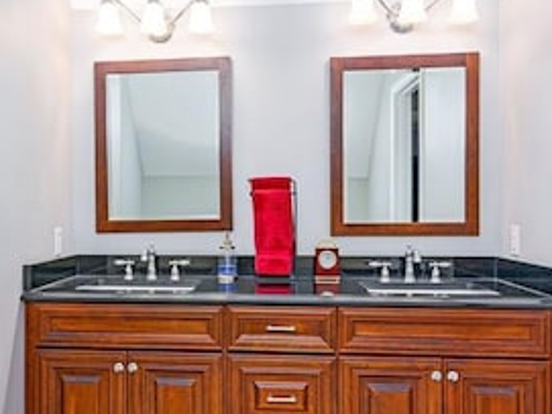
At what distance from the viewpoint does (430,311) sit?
2135 mm

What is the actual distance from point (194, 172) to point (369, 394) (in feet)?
4.07

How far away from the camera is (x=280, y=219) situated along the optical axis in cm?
256

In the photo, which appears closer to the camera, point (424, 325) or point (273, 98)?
point (424, 325)

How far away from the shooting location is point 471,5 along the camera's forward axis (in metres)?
2.64

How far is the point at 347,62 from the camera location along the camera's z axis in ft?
8.95

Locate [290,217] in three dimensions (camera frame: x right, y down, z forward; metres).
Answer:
(0.05, 0.05, 2.57)

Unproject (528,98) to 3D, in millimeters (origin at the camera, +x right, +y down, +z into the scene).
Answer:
(971, -422, 2465)

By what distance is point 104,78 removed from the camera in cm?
271

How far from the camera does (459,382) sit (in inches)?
83.7

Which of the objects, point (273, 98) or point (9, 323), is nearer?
point (9, 323)

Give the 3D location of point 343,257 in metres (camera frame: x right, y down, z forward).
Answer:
(0.29, 0.23, 2.72)

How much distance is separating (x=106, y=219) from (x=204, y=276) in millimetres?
534

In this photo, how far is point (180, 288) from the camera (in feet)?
7.87

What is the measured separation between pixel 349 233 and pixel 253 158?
55 cm

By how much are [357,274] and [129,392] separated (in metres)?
1.15

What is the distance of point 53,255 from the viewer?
247 cm

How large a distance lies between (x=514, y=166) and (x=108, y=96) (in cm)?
181

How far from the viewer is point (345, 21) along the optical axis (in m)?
2.74

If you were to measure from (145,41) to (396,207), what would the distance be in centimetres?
138
